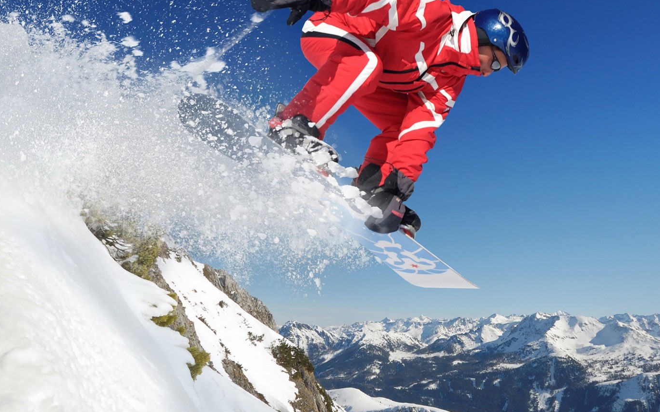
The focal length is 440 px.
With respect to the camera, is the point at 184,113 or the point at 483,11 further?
the point at 184,113

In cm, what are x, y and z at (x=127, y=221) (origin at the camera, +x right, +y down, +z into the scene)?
(-334, 28, 741)

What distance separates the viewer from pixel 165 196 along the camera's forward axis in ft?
23.8

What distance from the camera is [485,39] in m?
4.61

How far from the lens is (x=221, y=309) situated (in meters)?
21.9

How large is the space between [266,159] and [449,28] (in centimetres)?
242

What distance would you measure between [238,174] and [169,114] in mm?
1168

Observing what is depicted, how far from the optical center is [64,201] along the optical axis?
4482mm

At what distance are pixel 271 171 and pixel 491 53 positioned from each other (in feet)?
9.17

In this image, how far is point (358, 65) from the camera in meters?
4.12

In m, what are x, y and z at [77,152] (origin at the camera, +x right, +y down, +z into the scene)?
(-3.00, -0.62, 5.41)

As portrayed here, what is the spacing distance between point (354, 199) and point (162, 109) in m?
3.19

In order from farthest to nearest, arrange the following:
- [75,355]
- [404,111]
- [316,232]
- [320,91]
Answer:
[316,232], [404,111], [320,91], [75,355]

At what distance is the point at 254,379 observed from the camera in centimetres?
1614

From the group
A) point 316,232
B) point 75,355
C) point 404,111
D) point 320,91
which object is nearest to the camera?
point 75,355

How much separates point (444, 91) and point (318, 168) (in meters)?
1.54

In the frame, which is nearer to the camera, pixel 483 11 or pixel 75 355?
pixel 75 355

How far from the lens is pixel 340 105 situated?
4.18m

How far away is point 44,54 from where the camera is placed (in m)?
5.80

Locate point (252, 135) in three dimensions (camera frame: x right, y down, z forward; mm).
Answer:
(-900, -811, 5238)

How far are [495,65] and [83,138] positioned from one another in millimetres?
4934

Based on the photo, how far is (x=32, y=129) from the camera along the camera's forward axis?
4.53m

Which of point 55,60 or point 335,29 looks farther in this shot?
point 55,60
